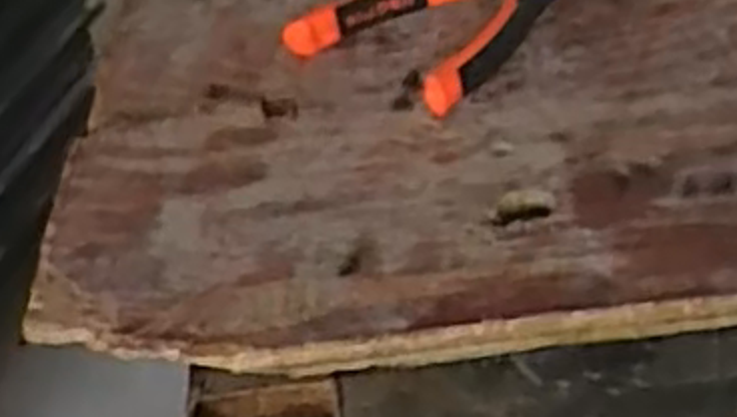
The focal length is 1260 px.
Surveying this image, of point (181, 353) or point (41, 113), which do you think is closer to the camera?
point (181, 353)

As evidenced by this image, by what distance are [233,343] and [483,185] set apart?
0.115 m

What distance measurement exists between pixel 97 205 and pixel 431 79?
0.140 m

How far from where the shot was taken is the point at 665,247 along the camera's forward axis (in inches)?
16.22

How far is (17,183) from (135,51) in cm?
99.2

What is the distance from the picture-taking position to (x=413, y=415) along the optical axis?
0.392 metres

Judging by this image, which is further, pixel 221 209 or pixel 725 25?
pixel 725 25

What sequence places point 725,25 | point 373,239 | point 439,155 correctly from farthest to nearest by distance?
point 725,25, point 439,155, point 373,239

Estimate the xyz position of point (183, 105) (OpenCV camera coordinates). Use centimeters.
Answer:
(-7.9, -4.4, 53.3)

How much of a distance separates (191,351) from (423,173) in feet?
0.386

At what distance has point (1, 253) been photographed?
1.533 meters

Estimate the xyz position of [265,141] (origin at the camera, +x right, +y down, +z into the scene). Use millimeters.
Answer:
(-41, -27, 504)

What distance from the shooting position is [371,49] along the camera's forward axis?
567 mm

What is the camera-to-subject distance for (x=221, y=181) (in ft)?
1.582

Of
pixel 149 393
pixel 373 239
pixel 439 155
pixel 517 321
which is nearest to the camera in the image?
pixel 517 321

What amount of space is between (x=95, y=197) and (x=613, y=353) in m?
0.202

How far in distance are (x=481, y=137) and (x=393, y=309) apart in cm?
11.0

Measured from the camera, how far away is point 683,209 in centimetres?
43.1

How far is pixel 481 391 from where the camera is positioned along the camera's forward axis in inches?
15.62

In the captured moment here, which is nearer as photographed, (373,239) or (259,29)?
(373,239)

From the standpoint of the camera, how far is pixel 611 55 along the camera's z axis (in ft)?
1.737

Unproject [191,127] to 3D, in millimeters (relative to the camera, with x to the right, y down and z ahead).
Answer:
(-72, -33, 513)

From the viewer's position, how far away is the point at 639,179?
0.448 meters
